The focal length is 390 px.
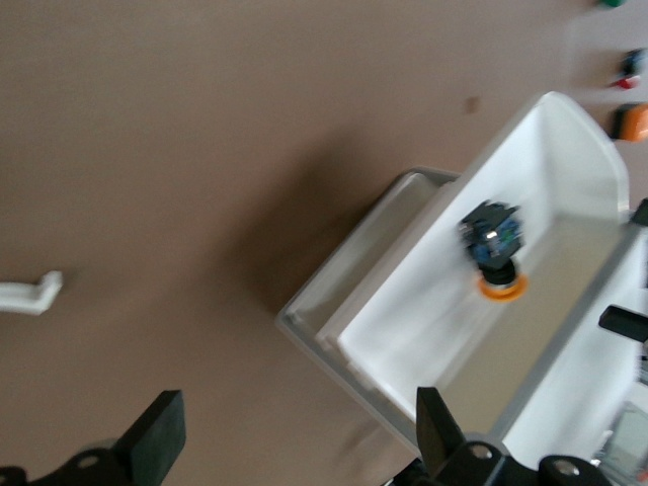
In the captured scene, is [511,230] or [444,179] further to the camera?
[444,179]

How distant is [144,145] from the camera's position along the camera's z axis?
337 millimetres

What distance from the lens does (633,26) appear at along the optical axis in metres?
0.820

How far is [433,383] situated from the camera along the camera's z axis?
1.200 ft

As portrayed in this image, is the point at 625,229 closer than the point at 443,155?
Yes

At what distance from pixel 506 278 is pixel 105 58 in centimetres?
38.7

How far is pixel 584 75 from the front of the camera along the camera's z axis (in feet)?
2.514

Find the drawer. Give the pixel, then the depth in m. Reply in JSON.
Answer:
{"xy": [566, 172], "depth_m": 0.368}

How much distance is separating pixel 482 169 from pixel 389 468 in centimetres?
72.3

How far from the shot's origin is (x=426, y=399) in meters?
0.137

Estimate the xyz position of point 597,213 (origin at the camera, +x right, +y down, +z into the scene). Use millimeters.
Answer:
(259, -33, 372)

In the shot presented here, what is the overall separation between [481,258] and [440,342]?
8.8 centimetres

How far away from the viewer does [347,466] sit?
2.317 ft

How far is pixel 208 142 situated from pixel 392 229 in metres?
0.248

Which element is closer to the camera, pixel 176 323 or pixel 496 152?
pixel 496 152

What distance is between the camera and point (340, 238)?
0.514 m

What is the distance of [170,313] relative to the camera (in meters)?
0.403

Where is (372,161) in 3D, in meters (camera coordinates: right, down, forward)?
(0.058, -0.110, 0.504)
